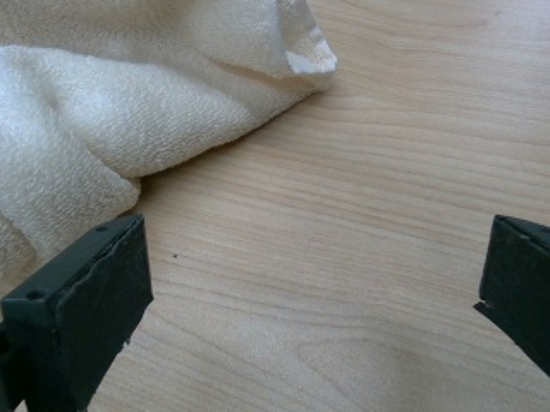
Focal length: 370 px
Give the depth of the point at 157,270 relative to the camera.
approx. 5.5 inches
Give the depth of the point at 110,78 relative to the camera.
approx. 5.4 inches
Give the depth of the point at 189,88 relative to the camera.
approx. 6.1 inches
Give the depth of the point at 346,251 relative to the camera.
approx. 5.6 inches
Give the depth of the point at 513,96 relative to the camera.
approx. 7.4 inches
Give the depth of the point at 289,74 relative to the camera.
approx. 6.5 inches
